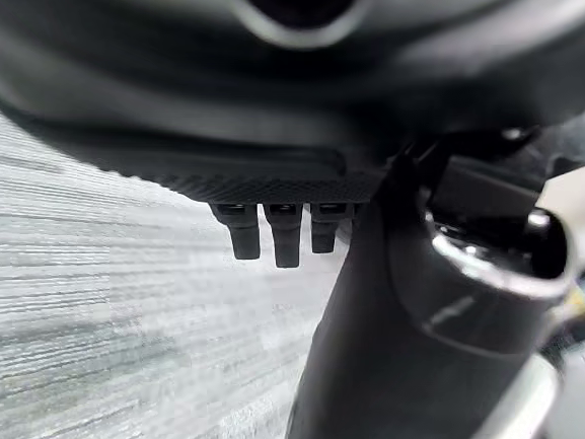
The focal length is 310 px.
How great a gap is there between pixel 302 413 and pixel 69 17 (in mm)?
110

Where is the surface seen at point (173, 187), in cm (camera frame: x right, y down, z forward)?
(-3.0, -0.8, 8.1)

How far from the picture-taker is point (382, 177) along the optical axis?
2.94 inches

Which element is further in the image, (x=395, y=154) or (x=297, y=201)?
(x=297, y=201)

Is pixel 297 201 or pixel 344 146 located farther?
pixel 297 201

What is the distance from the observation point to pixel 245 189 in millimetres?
88

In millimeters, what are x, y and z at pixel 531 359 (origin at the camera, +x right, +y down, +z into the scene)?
(58, 34, 68)

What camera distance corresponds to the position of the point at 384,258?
0.069 metres

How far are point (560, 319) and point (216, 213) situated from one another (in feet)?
1.136

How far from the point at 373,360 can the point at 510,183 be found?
0.052 metres

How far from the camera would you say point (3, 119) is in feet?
1.042

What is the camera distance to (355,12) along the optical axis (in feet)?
0.143

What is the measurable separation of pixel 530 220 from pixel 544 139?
0.017 m

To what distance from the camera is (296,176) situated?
7.3 cm

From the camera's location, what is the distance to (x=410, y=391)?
0.234 ft

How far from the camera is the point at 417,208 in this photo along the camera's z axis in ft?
0.209

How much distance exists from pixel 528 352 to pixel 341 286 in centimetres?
4.6

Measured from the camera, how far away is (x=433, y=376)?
0.068m

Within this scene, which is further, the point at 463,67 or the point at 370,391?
the point at 370,391

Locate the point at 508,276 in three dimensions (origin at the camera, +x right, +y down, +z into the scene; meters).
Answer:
(0.043, 0.011, 0.057)

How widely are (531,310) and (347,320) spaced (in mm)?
41
